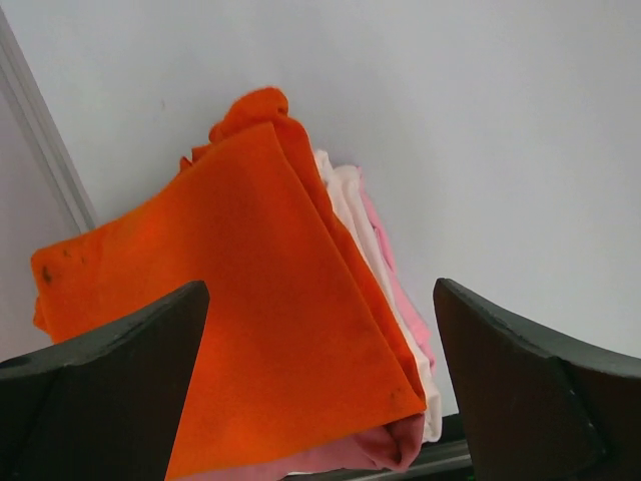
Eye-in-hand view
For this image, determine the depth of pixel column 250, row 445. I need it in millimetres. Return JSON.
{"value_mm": 256}

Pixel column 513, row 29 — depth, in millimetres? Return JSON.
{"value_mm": 264}

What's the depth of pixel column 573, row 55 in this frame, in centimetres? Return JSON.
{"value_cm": 26.0}

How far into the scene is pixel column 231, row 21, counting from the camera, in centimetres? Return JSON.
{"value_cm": 30.1}

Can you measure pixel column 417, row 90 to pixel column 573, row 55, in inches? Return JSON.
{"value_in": 4.1}

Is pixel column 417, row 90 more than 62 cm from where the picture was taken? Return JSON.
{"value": false}

